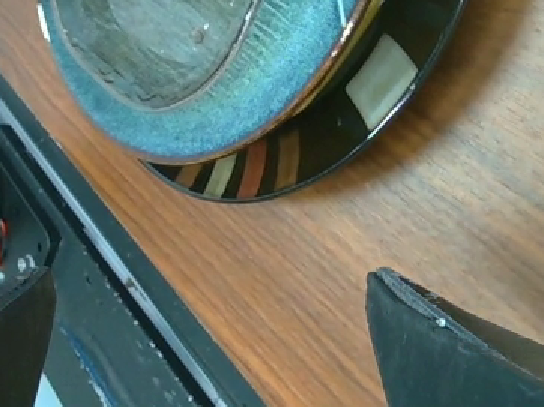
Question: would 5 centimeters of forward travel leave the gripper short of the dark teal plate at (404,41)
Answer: Yes.

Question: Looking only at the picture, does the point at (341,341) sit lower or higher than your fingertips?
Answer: Lower.

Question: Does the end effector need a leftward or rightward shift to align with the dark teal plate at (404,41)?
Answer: Right.

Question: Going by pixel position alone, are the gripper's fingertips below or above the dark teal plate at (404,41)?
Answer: Below.

